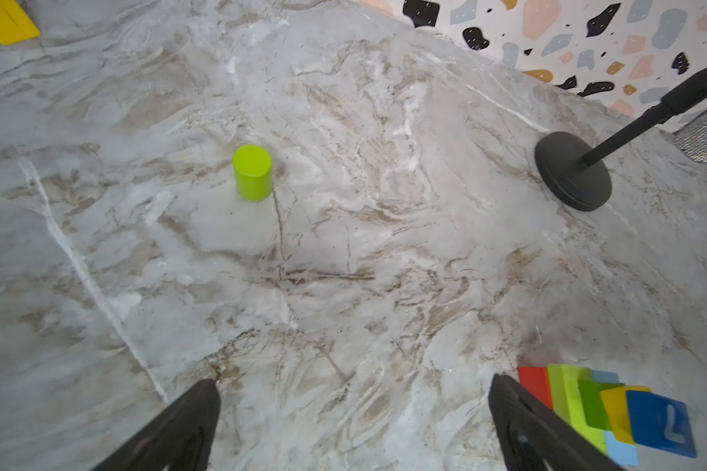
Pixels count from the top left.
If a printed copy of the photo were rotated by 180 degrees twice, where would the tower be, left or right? Right.
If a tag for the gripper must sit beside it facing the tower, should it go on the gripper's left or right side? Right.
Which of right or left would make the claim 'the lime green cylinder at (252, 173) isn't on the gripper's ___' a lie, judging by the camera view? Left.
